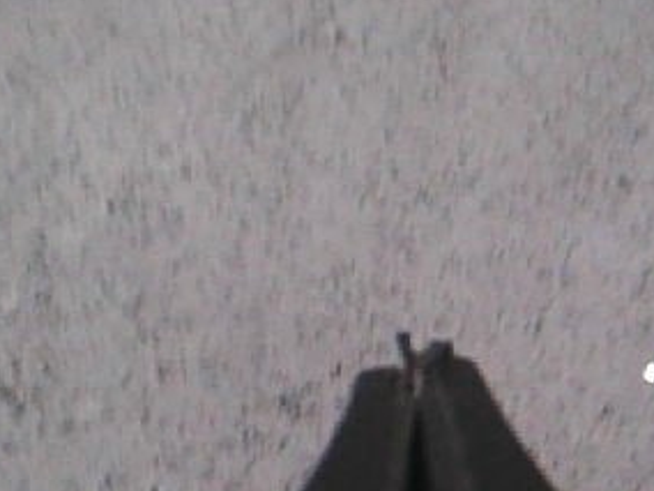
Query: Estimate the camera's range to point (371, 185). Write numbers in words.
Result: Thirty-three centimetres
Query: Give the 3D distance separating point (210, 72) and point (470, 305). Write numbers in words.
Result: Twelve centimetres
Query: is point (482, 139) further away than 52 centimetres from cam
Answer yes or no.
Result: No
